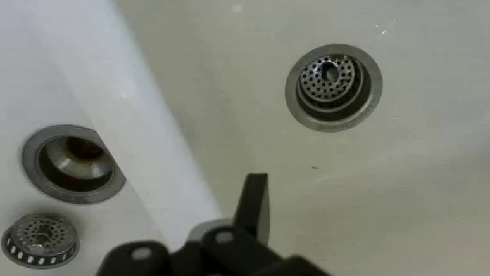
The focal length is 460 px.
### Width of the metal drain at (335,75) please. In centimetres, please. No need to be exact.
11 cm

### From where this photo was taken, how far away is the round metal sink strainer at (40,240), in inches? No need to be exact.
23 in

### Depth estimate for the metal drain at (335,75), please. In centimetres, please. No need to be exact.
53 cm

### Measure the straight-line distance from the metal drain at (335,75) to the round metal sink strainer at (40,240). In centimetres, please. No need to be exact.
42 cm

